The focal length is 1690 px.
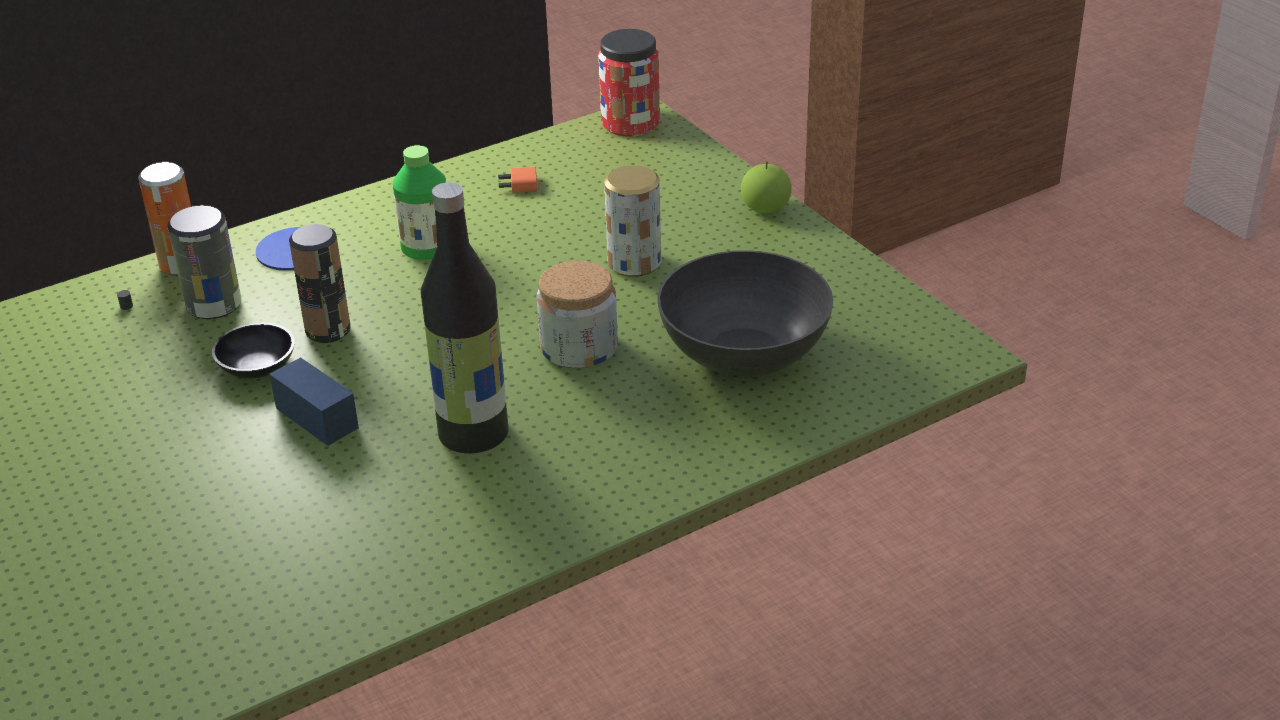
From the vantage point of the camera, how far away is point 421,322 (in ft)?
6.53

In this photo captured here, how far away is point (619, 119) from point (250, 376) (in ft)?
2.25

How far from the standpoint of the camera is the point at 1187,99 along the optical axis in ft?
13.53

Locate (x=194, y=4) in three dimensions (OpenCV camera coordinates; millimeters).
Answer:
(-618, -493, 2343)

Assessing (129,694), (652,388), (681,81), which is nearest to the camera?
(129,694)

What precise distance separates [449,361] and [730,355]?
30.5 cm

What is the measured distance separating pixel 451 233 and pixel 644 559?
4.297 ft

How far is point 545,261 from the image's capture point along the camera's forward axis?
2.09 meters

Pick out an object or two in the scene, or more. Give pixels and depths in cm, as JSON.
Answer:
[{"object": "can", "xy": [633, 220], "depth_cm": 200.4}]

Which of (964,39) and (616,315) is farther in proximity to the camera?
(964,39)

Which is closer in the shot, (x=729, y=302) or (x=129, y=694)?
(x=129, y=694)

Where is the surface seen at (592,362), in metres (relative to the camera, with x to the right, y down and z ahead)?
(-0.053, 0.003, 1.900)

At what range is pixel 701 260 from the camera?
6.403 ft

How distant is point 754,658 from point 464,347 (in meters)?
1.14

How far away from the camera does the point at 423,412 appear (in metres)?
1.85

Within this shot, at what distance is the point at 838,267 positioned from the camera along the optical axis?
206.1 centimetres

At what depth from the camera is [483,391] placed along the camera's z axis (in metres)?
1.75

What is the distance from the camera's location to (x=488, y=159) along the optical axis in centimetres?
229.5
